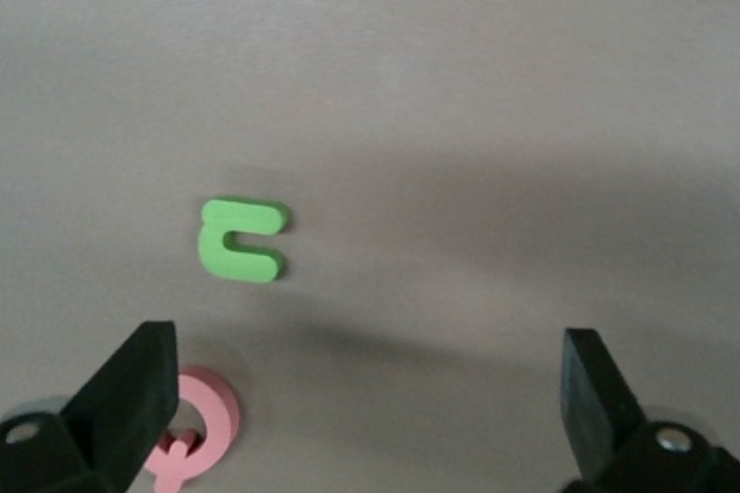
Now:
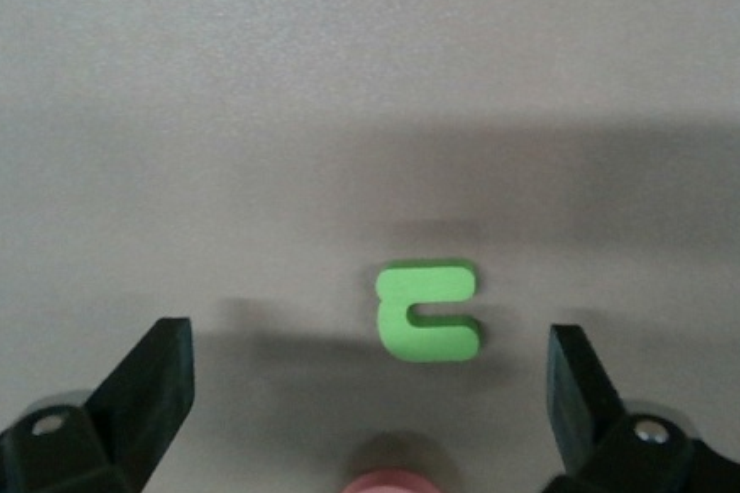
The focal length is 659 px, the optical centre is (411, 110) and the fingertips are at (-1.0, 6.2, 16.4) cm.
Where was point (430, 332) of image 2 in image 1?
[239, 256]
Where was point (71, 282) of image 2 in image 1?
out of view
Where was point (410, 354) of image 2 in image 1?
[220, 271]
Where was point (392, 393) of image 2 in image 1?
[203, 302]
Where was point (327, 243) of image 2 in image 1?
[170, 172]
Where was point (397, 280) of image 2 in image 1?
[220, 210]
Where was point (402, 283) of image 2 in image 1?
[223, 213]
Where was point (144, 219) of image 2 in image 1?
[24, 128]
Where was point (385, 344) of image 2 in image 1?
[201, 260]
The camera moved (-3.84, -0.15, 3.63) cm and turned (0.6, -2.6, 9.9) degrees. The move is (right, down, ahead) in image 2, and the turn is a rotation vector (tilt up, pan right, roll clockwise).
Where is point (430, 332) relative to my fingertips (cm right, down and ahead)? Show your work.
Match in image 1: (239, 256)
Lens distortion: small
Corrected for the turn = (239, 256) rotated by (-0.6, 2.6, -9.9) degrees = (298, 286)
Shift in x = 298 - 430 = -132 px
Pixels from centre = 298 - 411 = -113 px
Depth = (focal length * move right - pixels from centre * move ahead) / shift = (659 * (-3.84) - (-113) * 3.63) / (-132) = (-2530.56 - (-410.19)) / (-132) = -2120.37 / (-132) = 16.1 cm
Right of the camera = (x - centre x) * depth / focal length = (430 - 411) * 16.1 / 659 = 0.5 cm
Down from the camera = (y - centre y) * depth / focal length = (332 - 110) * 16.1 / 659 = 5.4 cm
From the fingertips = (right, down, depth) - fingertips = (0.5, 5.4, 16.1) - (-1.0, 6.2, 16.4) = (1.5, -0.8, -0.3) cm
Between the fingers? yes
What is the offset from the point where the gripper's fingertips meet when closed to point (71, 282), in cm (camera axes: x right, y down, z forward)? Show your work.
Match in image 1: out of view, so can't triangulate
Estimated depth: about 17.3 cm
Right of the camera = (x - centre x) * depth / focal length = (71 - 411) * 17.3 / 659 = -8.9 cm
Down from the camera = (y - centre y) * depth / focal length = (282 - 110) * 17.3 / 659 = 4.5 cm
From the fingertips = (right, down, depth) - fingertips = (-8.9, 4.5, 17.3) - (-1.0, 6.2, 16.4) = (-7.9, -1.7, 0.9) cm
Between the fingers? no
